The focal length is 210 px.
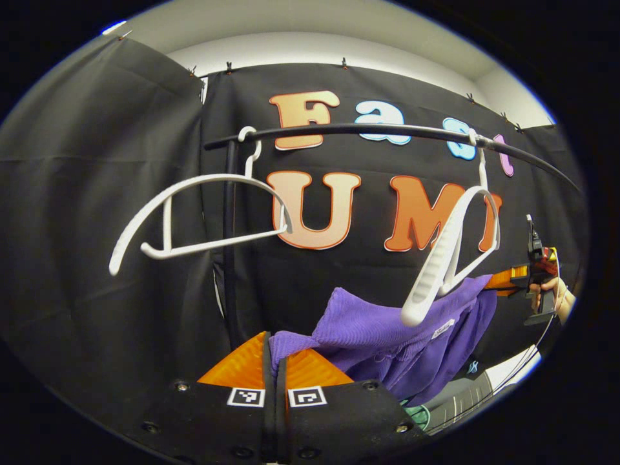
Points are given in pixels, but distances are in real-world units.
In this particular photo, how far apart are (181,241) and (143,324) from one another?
34.6cm

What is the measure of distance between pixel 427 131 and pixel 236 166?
0.910 ft

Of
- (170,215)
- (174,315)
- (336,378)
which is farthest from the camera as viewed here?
(174,315)

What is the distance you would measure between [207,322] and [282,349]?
0.801m

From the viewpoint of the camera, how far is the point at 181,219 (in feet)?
1.973

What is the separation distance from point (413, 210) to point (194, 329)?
98.8 centimetres

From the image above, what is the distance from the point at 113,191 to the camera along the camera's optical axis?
325 millimetres

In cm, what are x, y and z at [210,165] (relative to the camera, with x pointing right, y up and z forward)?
(-38.4, 30.5, 70.8)

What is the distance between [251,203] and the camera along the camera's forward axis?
763mm

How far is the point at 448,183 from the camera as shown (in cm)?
69.4

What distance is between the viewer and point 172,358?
1.565 ft

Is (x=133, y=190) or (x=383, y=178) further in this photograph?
(x=383, y=178)

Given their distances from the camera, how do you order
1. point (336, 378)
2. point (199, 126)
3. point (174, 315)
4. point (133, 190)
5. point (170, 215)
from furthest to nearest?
1. point (199, 126)
2. point (174, 315)
3. point (133, 190)
4. point (170, 215)
5. point (336, 378)

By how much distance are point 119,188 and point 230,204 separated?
36.4 centimetres

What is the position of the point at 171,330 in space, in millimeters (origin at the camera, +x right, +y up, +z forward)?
(-457, -390, 512)

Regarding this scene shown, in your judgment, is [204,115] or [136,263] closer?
[136,263]

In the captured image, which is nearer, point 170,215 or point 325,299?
point 170,215

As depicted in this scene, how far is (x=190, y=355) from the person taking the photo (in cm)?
56.9

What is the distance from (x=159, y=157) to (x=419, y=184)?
91.7cm

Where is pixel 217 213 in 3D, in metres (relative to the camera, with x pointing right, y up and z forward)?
(-0.355, 0.086, 0.741)

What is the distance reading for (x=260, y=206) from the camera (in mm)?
763

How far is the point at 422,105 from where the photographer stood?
0.662 metres

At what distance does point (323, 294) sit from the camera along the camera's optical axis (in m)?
0.803
